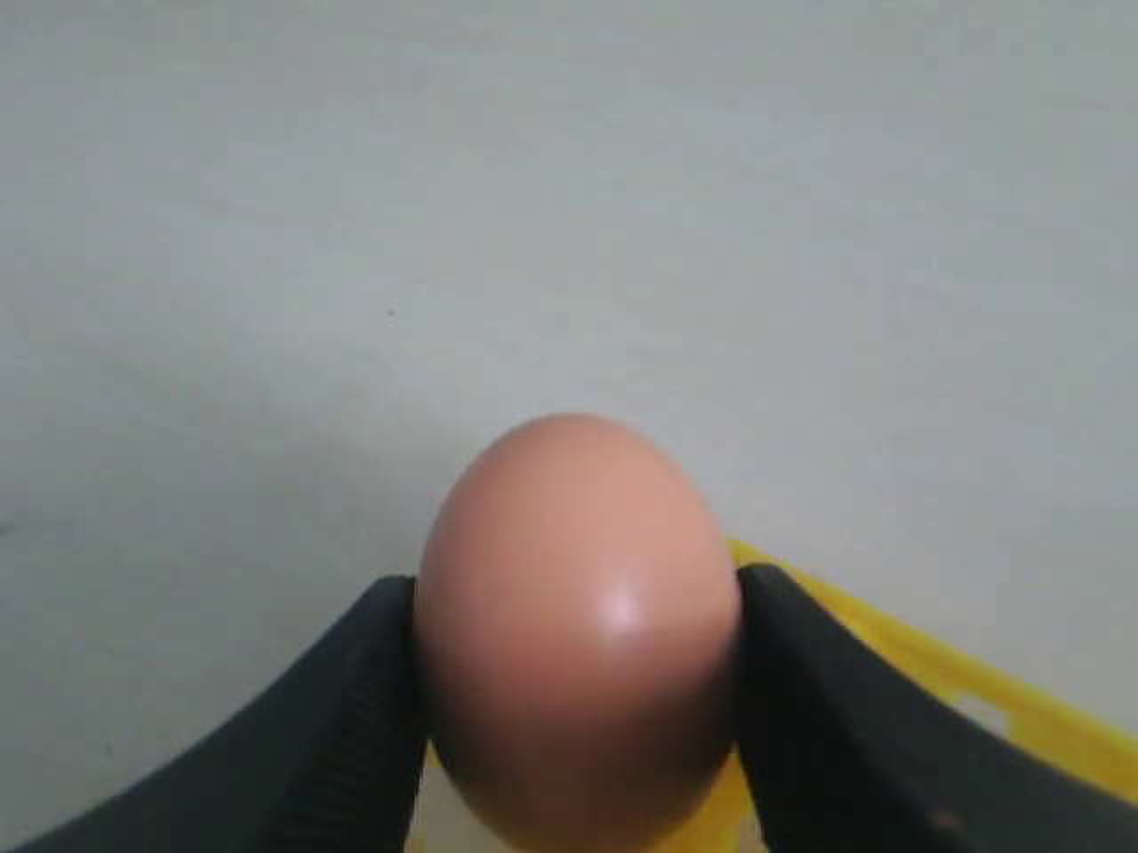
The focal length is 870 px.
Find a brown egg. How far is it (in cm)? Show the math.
Pixel: (578, 594)
Edges: (416, 634), (737, 634)
Apparent span = 737 − 416 = 321 px
True span ≈ 3.8 cm
Depth = focal length × true span / apparent span = 870 × 3.8 / 321 = 10.3 cm
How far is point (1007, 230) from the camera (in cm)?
21.8
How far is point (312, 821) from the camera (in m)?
0.072
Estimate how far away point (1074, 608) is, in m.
0.163
